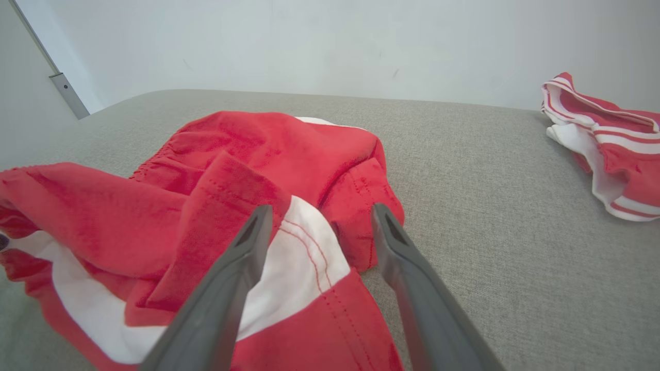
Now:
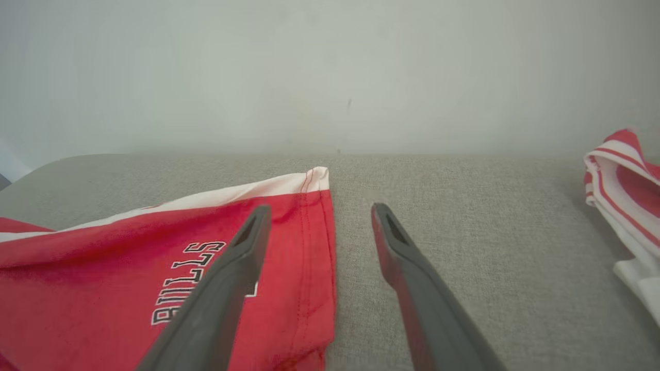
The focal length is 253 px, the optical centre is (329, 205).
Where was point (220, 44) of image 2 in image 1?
[305, 13]
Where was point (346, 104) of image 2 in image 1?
[387, 72]
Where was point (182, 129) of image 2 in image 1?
[254, 76]
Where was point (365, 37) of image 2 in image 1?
[410, 24]
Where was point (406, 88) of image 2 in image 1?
[432, 66]
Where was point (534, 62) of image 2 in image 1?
[522, 58]
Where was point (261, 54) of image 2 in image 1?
[334, 25]
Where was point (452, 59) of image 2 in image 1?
[467, 48]
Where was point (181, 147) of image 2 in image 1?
[248, 91]
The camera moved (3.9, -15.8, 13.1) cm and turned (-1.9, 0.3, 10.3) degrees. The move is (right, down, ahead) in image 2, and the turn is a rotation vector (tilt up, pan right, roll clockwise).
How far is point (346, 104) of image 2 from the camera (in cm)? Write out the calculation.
In image 1: (387, 72)
Lens distortion: small
Without the rotation = (387, 72) rotated by (1.9, -0.3, -10.3) degrees = (361, 53)
Disparity in y = 53 − 104 = -51 px
Pixels from centre = 53 − 205 = -152 px
Depth = (focal length × move down − pixels from centre × move ahead) / disparity = (253 × (-15.8) − (-152) × 13.1) / (-51) = (-3997.4 − (-1991.2)) / (-51) = -2006.2 / (-51) = 39.3 cm
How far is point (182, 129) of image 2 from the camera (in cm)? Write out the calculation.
In image 1: (254, 76)
Lens distortion: small
Without the rotation = (254, 76) rotated by (1.9, -0.3, -10.3) degrees = (228, 81)
Disparity in y = 81 − 129 = -48 px
Pixels from centre = 81 − 205 = -124 px
Depth = (focal length × move down − pixels from centre × move ahead) / disparity = (253 × (-15.8) − (-124) × 13.1) / (-48) = (-3997.4 − (-1624.4)) / (-48) = -2373 / (-48) = 49.4 cm
